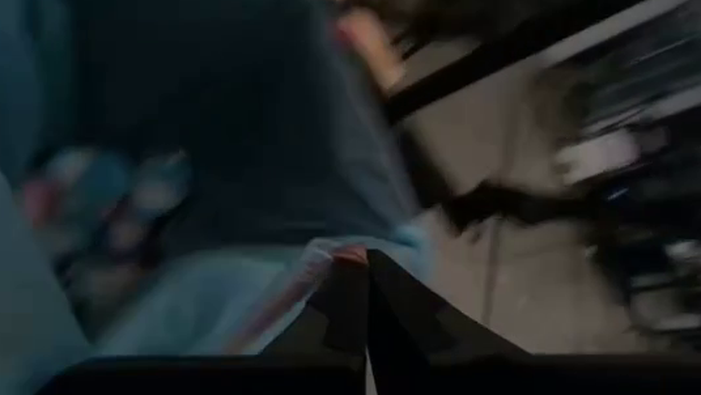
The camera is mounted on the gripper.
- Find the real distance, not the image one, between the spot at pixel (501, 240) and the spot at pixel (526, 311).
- 21.7in.
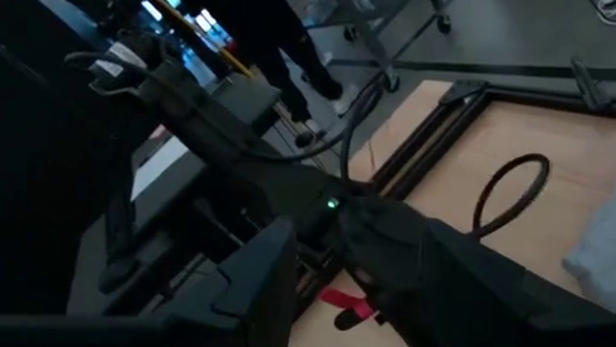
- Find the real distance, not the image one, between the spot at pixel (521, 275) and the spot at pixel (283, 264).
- 1.8in.
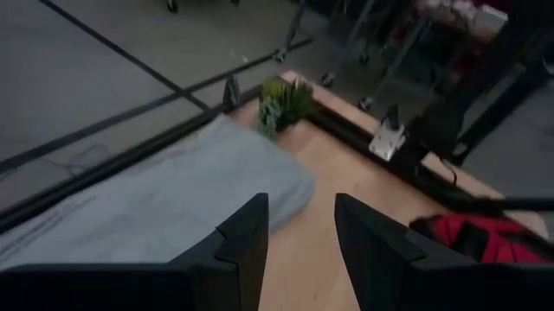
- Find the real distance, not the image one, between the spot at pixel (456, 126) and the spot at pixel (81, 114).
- 76.7in.
